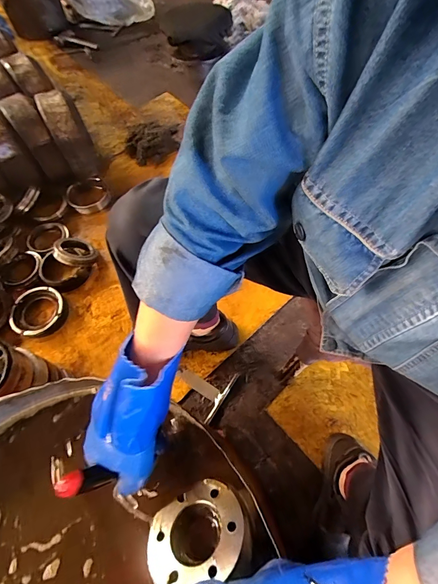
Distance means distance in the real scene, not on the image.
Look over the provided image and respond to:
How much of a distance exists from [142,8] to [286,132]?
3.755 feet

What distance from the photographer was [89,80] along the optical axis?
104.6 centimetres

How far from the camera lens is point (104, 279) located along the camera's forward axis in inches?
34.52

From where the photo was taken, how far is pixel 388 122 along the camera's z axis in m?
0.17

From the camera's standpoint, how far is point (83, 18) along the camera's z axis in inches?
40.76

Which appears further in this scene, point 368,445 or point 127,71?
point 127,71

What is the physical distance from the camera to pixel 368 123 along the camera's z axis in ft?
0.61

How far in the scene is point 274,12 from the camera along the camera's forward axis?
18.1 centimetres

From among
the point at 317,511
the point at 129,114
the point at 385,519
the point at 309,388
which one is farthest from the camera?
the point at 129,114

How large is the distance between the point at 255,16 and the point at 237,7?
77 millimetres

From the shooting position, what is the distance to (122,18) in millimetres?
1006

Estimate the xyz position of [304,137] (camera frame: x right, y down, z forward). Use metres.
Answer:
(0.058, -0.105, 0.210)

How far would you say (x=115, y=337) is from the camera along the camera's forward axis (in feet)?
2.70

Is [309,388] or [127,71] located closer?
[309,388]

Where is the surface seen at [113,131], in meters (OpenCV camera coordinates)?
(-0.339, -0.520, 1.030)

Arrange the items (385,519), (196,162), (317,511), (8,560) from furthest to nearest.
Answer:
(317,511)
(8,560)
(385,519)
(196,162)

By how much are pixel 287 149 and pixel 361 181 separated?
5.5 cm

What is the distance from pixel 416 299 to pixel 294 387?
0.57 meters

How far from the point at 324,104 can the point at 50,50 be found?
1279mm

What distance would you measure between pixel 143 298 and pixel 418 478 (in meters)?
0.35

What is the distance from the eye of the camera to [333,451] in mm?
674

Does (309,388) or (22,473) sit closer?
(22,473)

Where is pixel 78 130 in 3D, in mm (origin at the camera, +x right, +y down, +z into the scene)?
(-376, -435, 861)
